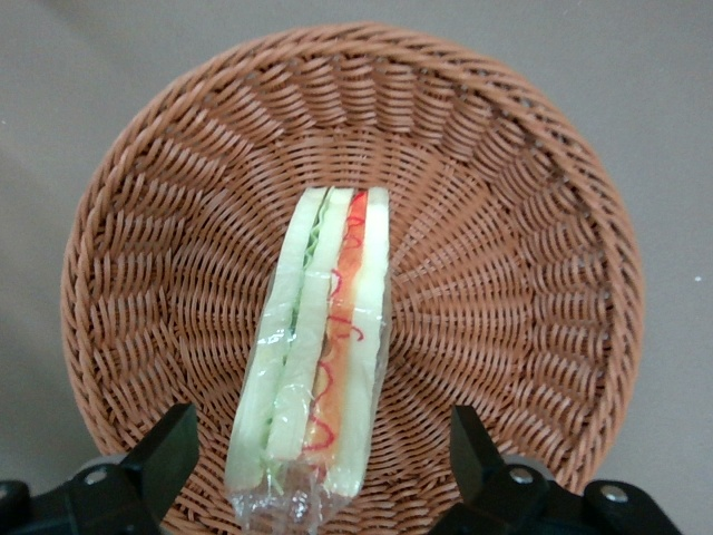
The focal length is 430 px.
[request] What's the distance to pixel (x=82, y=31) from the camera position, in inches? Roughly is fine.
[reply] 10 inches
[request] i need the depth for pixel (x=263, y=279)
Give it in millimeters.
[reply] 258 millimeters
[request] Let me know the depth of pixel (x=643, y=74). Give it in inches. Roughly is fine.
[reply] 10 inches
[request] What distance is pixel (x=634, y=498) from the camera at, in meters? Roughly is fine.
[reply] 0.09 meters
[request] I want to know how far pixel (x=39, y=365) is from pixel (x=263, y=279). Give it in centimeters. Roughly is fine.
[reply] 17 centimeters
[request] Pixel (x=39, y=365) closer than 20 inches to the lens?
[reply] yes
